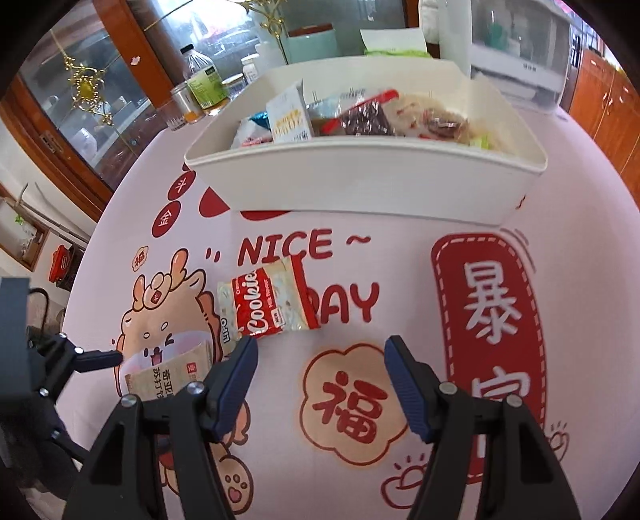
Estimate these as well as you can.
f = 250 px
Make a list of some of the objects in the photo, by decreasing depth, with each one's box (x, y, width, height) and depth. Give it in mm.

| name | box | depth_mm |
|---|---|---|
| glass jar | [171, 82, 33, 42] | 425 |
| clear plastic container | [157, 98, 30, 33] | 422 |
| glass jar | [222, 74, 25, 26] | 388 |
| white snack box | [266, 82, 47, 61] | 194 |
| beige cracker packet | [125, 341, 87, 60] | 175 |
| white plastic bin | [185, 56, 362, 169] | 163 |

